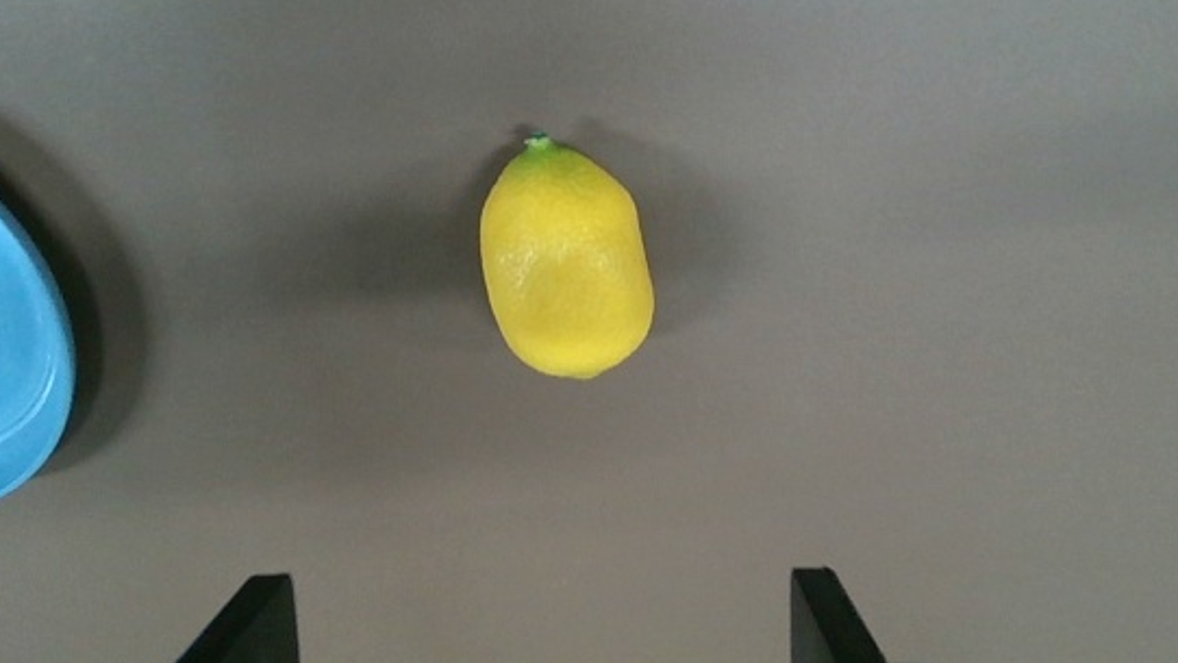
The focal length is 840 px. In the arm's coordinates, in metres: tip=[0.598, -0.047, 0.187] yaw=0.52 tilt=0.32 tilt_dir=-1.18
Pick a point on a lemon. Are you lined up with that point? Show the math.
Lemon: pixel (568, 283)
Spot straight below the gripper: (579, 286)
Gap right in the picture: about -0.004 m
Gap up in the picture: about 0.001 m
Picture right, in the arm's axes = (cos(yaw), sin(yaw)) = (cos(0.52), sin(0.52)) = (0.868, 0.497)
Picture up, in the arm's axes = (-sin(yaw), cos(yaw)) = (-0.497, 0.868)
Move = gap right * picture right + gap up * picture up = -0.004 * (0.868, 0.497) + 0.001 * (-0.497, 0.868) = (-0.004, -0.001) m
Target = tip + move = (0.598, -0.047) + (-0.004, -0.001) = (0.594, -0.048) m
Length of the move = sqrt((-0.004)^2 + (-0.001)^2) = 0.004 m
Lined up (within 0.02 m)? 0.004 < 0.02, so yes
